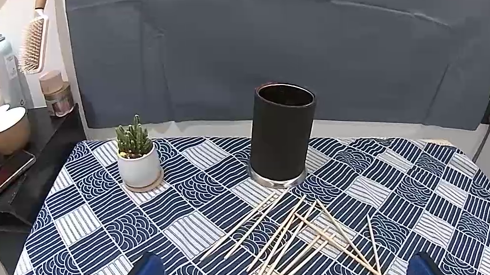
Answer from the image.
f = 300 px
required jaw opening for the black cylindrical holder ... 99 mm
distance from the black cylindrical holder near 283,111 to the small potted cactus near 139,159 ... 252 mm
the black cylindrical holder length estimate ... 191 mm
